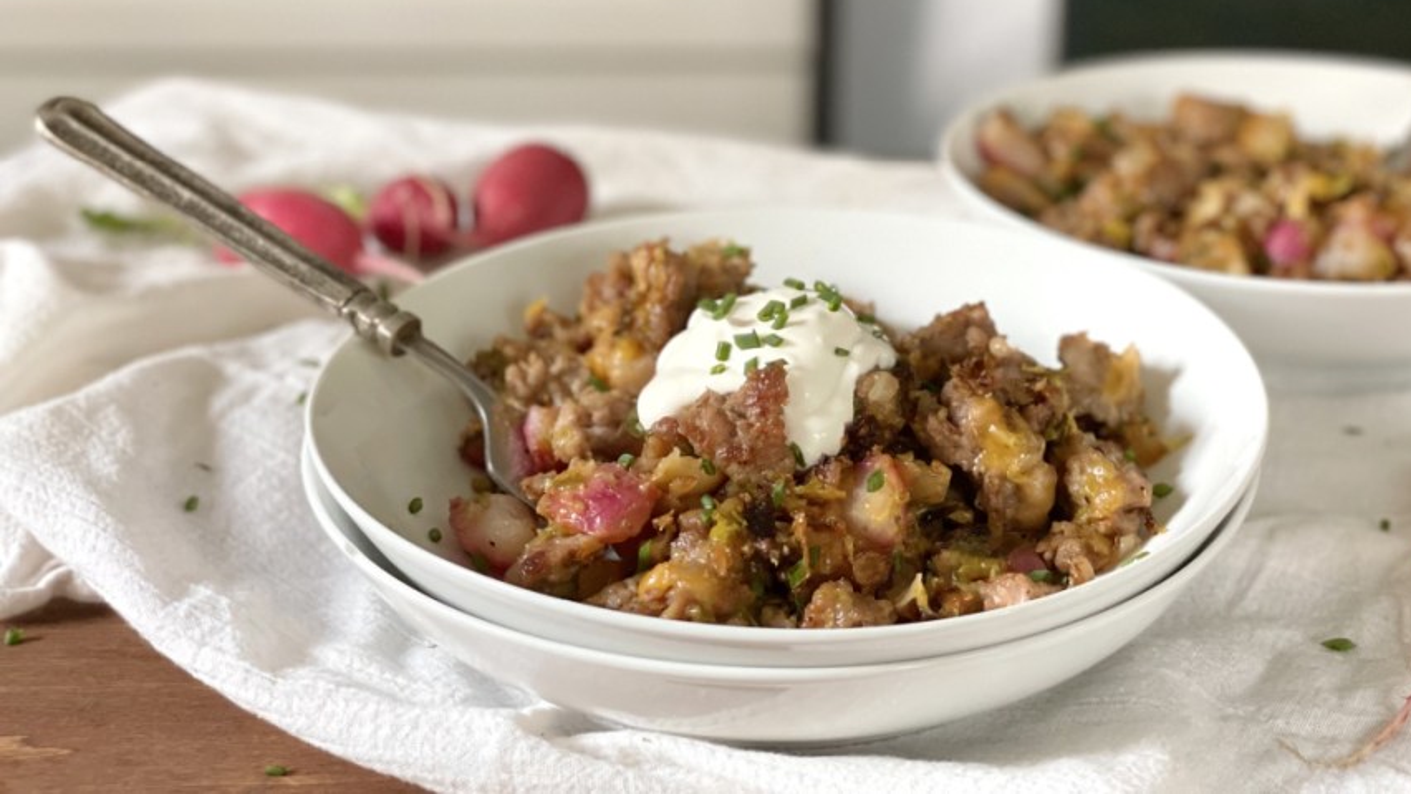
Depth reading at pixel (1073, 279), in cm? Just the number.
Answer: 61.9
Give an estimate of the distance between pixel (1073, 279) and the white bowl with food @ (756, 481). Measure in cm. Just the number.
Answer: 13.2
What's the distance from my viewpoint to the silver fork in bowl @ (280, 264), in cm? Just the number.
Answer: 56.8
whether pixel (214, 401) is farther from the viewer than the white bowl with food @ (756, 481)
Answer yes or no.
Answer: yes
Range to pixel (244, 498), in cm? Just the number.
Answer: 57.8
